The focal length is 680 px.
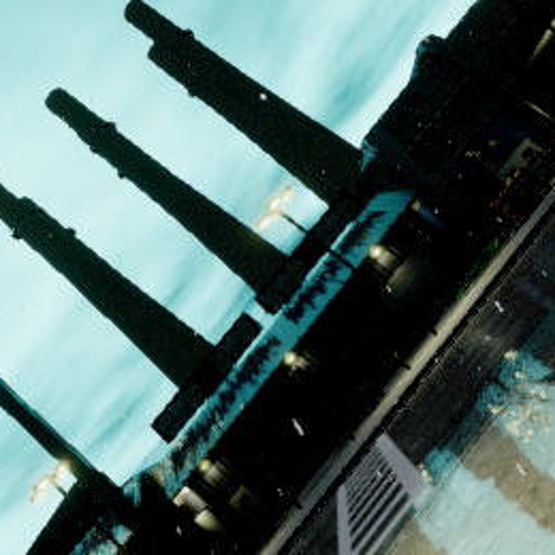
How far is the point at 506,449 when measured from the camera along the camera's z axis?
32.3 feet

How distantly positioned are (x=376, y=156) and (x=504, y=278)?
1843cm

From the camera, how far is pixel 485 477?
9.81m

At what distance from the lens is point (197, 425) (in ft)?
151

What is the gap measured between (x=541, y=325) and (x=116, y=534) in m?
28.7

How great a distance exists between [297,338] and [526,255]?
1832cm

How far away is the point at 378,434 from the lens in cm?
2669

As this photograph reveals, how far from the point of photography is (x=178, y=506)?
4098 centimetres

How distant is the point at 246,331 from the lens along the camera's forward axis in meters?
51.1

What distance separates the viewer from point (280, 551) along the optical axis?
26.7 m

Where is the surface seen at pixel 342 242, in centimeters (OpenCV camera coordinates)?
(450, -252, 4766)

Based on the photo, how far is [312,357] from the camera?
4731 centimetres

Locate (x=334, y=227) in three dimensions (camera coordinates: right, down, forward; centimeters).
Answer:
(424, -387, 5166)

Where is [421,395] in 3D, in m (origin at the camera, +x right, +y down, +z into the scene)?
(5.01, 4.09, 24.19)

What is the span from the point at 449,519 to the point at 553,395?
2.29 metres

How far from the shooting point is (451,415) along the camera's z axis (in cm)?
1687
